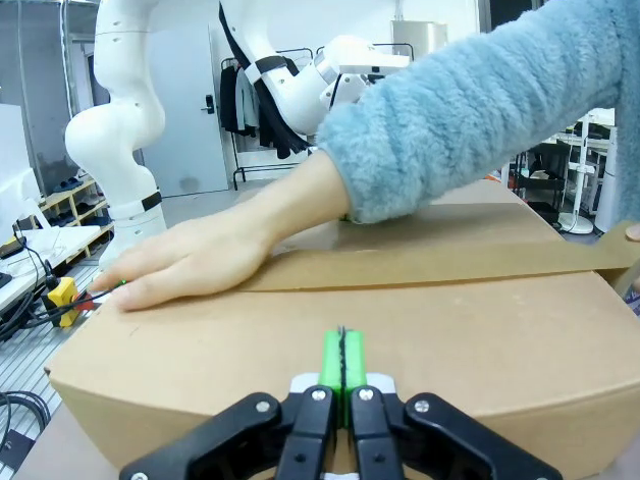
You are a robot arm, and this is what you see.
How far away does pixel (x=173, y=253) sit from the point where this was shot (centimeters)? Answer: ~23.8 centimeters.
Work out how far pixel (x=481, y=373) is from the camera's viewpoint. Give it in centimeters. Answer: ~13.3 centimeters.
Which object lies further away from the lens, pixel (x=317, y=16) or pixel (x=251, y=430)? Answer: Pixel (x=317, y=16).
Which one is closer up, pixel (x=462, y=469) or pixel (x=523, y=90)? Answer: Pixel (x=462, y=469).
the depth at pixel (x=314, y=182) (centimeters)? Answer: ~25.0 centimeters.
